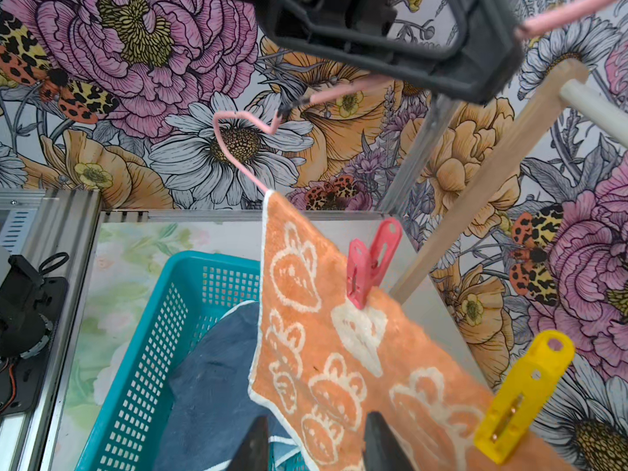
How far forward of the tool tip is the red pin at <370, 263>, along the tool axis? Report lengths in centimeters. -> 7.3 cm
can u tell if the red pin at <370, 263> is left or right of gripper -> right
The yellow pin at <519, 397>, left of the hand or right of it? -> right
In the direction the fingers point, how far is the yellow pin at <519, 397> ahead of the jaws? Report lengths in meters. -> 0.011 m
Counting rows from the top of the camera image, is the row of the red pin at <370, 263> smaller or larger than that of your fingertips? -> smaller
